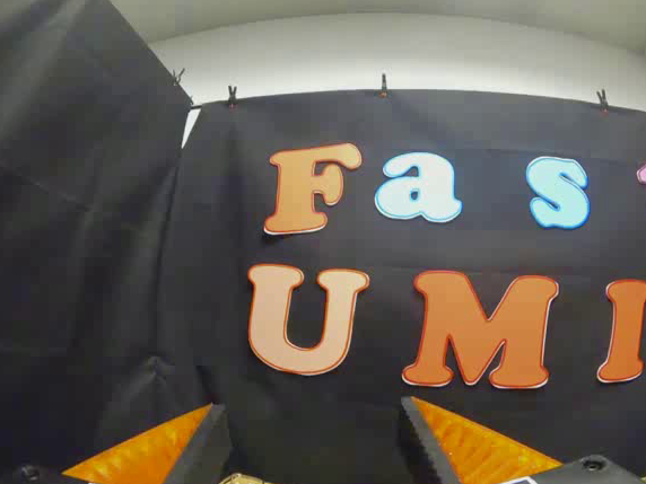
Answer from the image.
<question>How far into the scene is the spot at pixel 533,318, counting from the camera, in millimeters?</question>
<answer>Looks like 759 millimeters.</answer>
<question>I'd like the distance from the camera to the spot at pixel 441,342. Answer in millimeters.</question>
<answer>I'd estimate 800 millimeters.</answer>
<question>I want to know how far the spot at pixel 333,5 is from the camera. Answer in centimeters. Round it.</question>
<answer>Close to 185 centimeters.</answer>
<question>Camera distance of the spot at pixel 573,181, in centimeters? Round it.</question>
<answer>The spot at pixel 573,181 sits about 84 centimeters away.</answer>
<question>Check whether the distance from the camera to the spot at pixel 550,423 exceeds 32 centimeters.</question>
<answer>yes</answer>
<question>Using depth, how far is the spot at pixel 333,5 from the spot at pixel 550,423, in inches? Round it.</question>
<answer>approx 101 inches</answer>
